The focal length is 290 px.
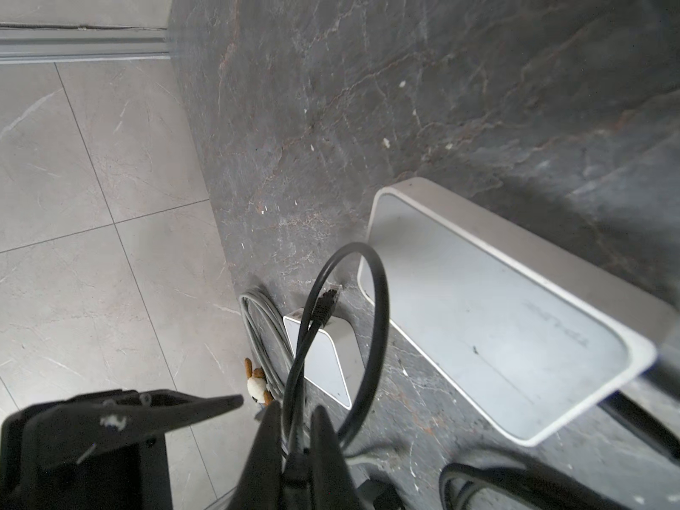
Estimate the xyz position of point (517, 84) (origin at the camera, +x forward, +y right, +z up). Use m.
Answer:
(0.109, 0.060, 0.056)

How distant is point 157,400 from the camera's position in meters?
0.146

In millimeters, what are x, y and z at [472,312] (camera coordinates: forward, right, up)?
(125, 52, -22)

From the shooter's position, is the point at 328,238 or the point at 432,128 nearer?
the point at 432,128

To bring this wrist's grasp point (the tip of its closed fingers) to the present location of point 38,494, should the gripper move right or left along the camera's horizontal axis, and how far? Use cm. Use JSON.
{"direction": "left", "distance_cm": 10.3}

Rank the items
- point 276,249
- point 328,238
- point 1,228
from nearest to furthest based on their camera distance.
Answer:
1. point 328,238
2. point 276,249
3. point 1,228

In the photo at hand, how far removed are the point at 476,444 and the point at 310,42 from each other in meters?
0.250

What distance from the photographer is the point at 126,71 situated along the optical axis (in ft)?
1.589

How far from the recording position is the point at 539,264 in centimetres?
10.5

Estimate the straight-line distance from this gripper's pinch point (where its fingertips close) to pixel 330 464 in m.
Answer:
0.030

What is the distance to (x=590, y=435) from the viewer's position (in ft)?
0.422

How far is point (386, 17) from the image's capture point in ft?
0.452

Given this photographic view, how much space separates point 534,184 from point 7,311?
0.732 metres

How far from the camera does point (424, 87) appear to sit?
135mm

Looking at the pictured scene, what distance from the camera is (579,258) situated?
4.38 inches

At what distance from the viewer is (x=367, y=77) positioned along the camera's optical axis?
0.513 feet

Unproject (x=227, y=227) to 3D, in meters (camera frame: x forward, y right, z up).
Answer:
(0.481, -0.202, 0.045)

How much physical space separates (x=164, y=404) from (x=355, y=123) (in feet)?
0.611

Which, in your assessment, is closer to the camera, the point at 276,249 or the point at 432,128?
the point at 432,128

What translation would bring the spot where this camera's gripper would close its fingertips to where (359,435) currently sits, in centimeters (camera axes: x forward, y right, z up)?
(20.5, 3.3, -12.3)

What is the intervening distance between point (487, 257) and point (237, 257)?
17.47 inches

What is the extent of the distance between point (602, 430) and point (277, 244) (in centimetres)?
27.3

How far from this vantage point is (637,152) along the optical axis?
0.310 feet

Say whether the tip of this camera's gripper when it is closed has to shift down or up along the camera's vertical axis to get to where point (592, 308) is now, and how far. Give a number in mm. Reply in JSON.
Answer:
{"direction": "up", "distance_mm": 36}

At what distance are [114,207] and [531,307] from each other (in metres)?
0.649

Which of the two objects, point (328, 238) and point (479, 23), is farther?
point (328, 238)

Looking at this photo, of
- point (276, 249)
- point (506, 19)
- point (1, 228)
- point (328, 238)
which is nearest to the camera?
point (506, 19)
